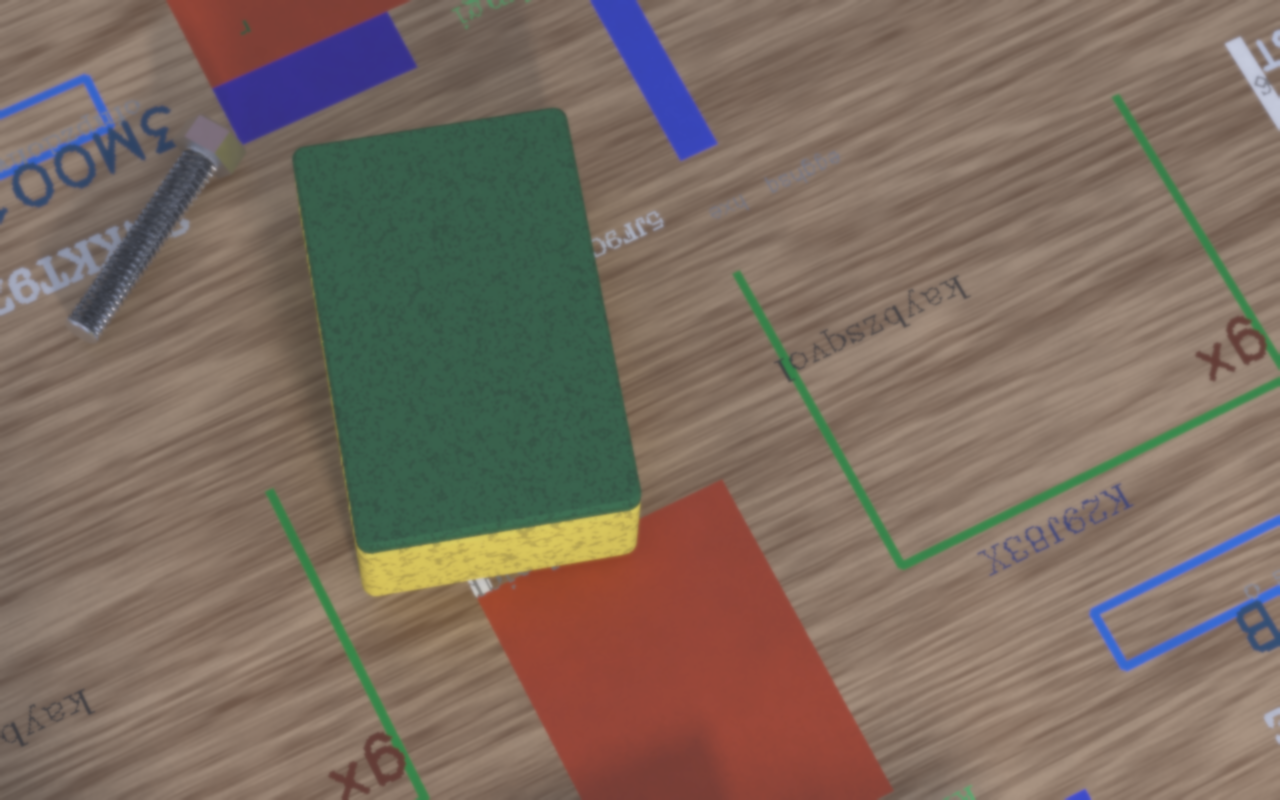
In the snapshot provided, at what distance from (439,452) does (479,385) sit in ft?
0.064

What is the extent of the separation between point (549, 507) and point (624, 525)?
0.024 meters

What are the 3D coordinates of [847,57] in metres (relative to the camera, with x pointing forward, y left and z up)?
(0.919, -0.055, 0.090)

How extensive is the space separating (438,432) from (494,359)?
23 mm

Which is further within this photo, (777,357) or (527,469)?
(777,357)

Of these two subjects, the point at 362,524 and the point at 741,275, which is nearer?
the point at 362,524

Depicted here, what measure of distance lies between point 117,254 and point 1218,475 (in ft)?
0.930

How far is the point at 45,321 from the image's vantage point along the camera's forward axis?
0.885 m

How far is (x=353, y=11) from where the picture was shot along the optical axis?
36.16 inches

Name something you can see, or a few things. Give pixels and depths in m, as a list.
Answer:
- bolt (157, 221): 0.882 m

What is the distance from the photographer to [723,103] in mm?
913

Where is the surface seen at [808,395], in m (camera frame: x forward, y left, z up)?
(0.885, -0.043, 0.001)

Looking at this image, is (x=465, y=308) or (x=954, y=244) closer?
(x=465, y=308)

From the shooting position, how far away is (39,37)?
91.3cm

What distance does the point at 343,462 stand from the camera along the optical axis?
832 mm

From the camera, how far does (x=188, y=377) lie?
2.890ft

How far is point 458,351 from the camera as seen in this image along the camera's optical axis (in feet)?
2.764

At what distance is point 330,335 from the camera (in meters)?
0.843
